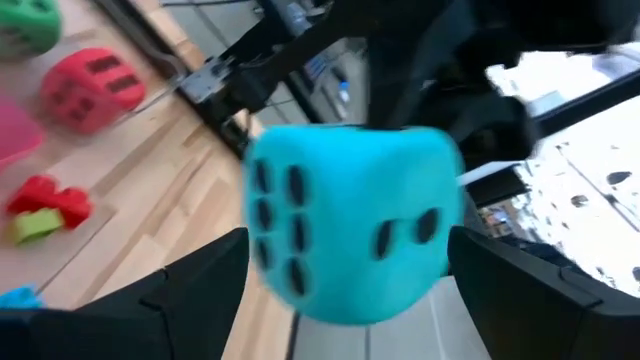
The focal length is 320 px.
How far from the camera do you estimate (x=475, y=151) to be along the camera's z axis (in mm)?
236

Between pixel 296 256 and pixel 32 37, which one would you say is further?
pixel 32 37

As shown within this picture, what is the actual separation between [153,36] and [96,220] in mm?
400

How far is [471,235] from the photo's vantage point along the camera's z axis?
0.314 ft

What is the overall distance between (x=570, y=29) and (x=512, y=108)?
0.048m

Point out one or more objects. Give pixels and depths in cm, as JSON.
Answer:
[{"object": "green die", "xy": [25, 25], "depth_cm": 35.5}]

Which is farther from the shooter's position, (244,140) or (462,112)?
(244,140)

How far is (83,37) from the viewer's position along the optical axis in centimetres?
49.4

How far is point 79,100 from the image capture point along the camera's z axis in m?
0.385

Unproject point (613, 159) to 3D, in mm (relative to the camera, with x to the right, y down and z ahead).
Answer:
(3233, -262, 3561)

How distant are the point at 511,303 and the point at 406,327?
3221 mm

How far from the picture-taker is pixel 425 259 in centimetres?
14.0

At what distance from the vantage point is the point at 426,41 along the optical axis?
0.493 feet

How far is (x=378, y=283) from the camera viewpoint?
0.124 metres

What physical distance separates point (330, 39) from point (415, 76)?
41.7 centimetres

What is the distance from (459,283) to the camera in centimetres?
10.0

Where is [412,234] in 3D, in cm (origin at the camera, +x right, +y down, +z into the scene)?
(3.6, 2.1, 13.0)

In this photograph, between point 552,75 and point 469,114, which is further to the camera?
point 552,75
